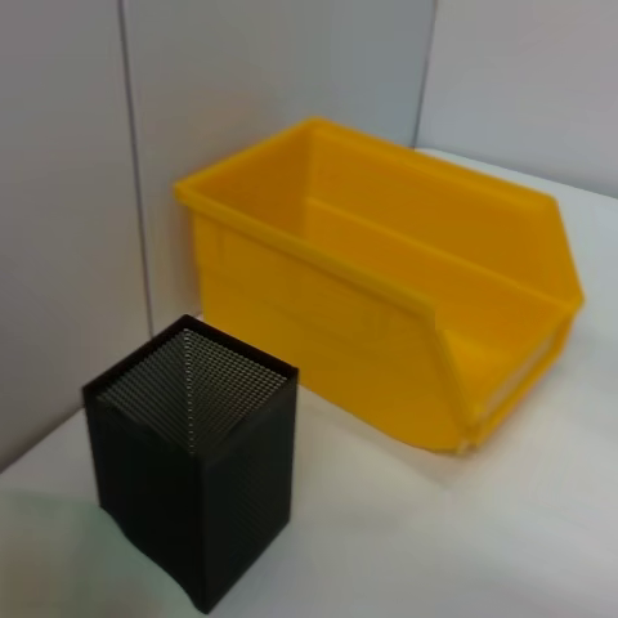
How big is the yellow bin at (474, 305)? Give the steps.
Real span ≈ 24.5 cm
Edge pixels: (194, 223), (560, 347)
Apparent span = sqrt((560 - 194)^2 + (347 - 223)^2) = 386 px
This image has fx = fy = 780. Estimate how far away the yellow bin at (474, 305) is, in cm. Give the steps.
Distance from the camera = focal length * real span / apparent span = 780 * 24.5 / 386 = 49.5 cm
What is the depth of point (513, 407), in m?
0.497
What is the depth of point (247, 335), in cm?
51.8
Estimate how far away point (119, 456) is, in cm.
35.7
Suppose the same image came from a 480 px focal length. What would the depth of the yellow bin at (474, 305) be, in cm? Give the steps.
Distance from the camera = focal length * real span / apparent span = 480 * 24.5 / 386 = 30.5 cm
